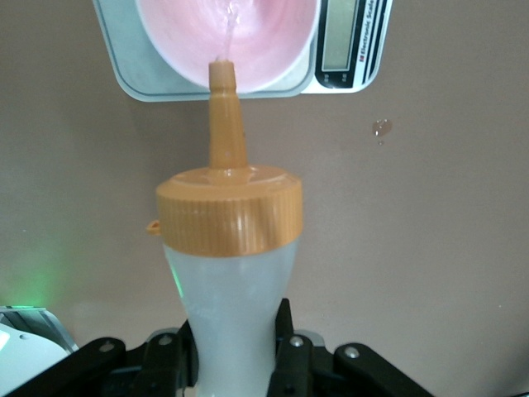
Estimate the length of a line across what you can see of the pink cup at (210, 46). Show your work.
True size ≈ 7.0 cm
Edge pixels: (154, 46), (307, 46)
Apparent size = 307 − 154 = 153 px
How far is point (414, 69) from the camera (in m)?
0.271
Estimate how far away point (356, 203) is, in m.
0.360
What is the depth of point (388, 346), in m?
0.564
